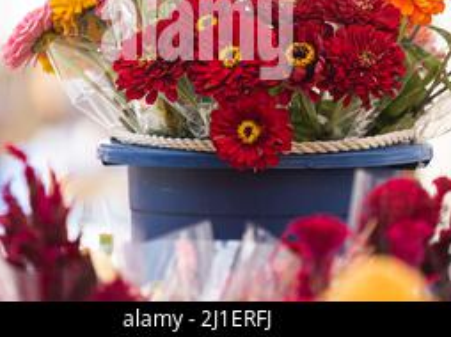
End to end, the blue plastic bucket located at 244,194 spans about 0.29 meters.
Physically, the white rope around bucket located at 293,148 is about 0.28 meters in length.
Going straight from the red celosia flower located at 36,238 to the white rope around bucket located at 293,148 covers 0.30 meters.
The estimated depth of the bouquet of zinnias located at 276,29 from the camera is 1.63 meters.
